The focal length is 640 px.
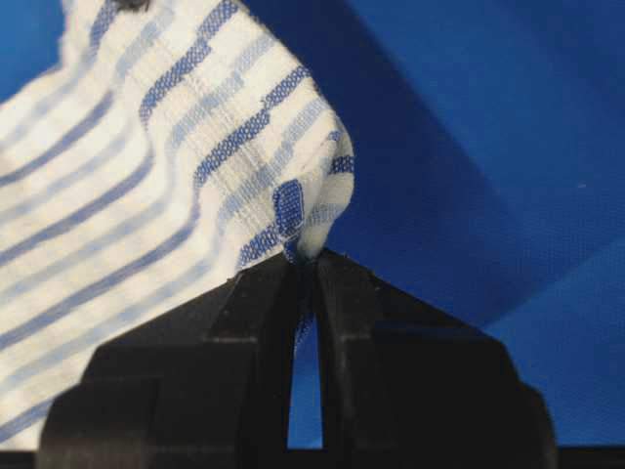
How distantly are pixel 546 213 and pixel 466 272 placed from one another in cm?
3.3

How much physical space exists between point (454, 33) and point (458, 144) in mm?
44

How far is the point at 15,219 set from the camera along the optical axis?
0.213 m

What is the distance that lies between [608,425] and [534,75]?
117 mm

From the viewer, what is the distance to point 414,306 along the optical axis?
103 mm

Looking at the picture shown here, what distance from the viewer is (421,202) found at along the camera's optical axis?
8.18 inches

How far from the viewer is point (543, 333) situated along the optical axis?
7.61 inches

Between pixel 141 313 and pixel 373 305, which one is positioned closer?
pixel 373 305

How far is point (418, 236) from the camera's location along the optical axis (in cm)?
20.4

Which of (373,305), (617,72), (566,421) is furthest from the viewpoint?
(617,72)

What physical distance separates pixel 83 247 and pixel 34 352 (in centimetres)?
3.6

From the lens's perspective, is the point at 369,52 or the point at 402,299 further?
the point at 369,52

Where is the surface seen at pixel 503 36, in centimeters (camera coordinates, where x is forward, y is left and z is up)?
(22.5, -6.9, 7.4)

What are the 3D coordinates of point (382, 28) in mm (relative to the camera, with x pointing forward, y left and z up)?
(229, -27, 78)

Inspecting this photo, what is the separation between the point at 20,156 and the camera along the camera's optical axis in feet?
0.717

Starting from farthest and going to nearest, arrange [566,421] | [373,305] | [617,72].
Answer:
1. [617,72]
2. [566,421]
3. [373,305]

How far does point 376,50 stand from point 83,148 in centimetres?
10.7

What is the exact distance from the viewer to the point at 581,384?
18.8 cm

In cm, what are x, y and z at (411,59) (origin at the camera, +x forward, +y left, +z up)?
(22.5, -3.7, 6.5)

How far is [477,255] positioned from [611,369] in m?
0.052

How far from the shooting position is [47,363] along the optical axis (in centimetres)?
19.8

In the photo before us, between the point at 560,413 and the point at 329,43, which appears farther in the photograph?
the point at 329,43

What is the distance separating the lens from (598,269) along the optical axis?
0.651 ft
